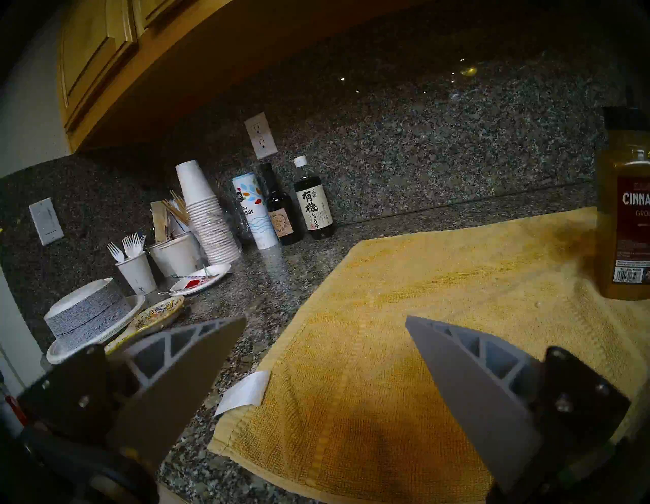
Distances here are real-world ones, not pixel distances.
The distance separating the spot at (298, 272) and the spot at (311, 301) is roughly 13.5 cm.
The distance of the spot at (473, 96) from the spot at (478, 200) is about 22.8 cm.
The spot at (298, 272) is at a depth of 46.6 cm.
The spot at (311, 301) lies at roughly 33.8 cm from the camera.
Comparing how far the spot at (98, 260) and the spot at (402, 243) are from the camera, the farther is the spot at (98, 260).
